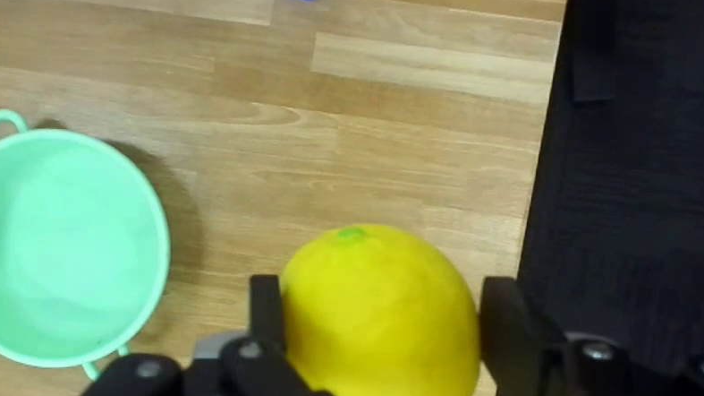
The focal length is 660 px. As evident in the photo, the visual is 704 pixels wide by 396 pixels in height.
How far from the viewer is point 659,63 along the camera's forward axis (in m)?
1.264

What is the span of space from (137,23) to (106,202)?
130 mm

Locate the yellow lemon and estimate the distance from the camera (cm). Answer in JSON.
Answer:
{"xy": [384, 340], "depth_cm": 15.3}

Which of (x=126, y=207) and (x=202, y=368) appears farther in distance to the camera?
(x=126, y=207)

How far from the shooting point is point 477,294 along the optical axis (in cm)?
47.4

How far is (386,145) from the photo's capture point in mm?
471

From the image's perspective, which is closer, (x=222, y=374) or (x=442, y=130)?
(x=222, y=374)

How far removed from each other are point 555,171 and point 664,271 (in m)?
0.266

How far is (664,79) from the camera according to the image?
126.5 cm

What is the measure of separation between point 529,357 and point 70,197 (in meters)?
0.394

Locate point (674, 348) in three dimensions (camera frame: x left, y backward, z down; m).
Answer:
(-0.582, -1.271, 0.277)

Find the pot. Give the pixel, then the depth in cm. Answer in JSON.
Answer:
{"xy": [51, 251], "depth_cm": 45.4}

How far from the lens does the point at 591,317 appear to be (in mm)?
1261

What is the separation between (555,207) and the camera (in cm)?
125.5

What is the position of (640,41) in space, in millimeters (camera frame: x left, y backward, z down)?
(-504, -1262, -275)

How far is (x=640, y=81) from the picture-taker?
1263 millimetres

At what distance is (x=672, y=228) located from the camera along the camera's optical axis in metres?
1.269

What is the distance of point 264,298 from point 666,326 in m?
1.285

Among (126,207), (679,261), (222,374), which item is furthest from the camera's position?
(679,261)
